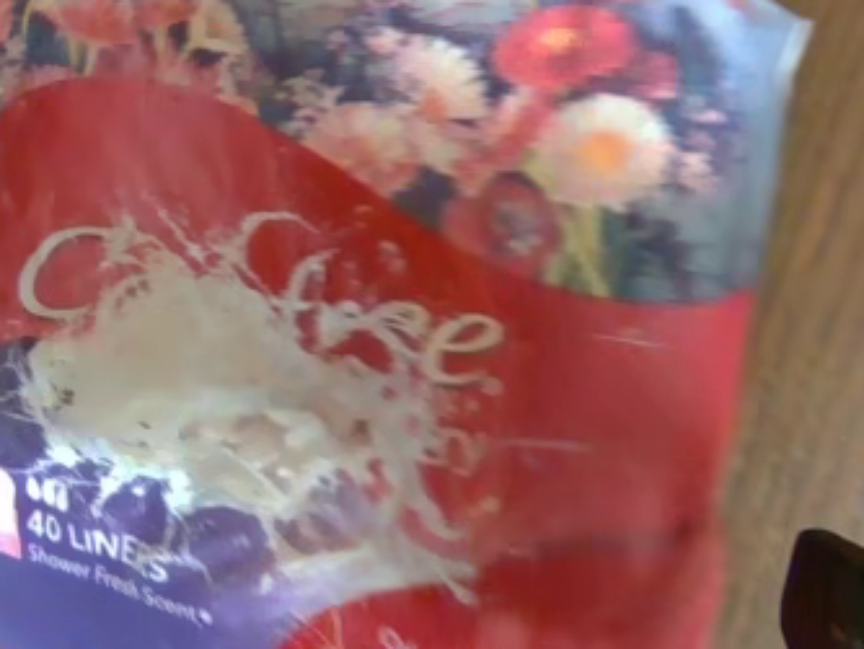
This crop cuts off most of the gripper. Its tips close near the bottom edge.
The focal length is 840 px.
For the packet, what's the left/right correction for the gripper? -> 0.003m right
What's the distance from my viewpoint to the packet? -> ~0.109m
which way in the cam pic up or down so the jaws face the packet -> Up
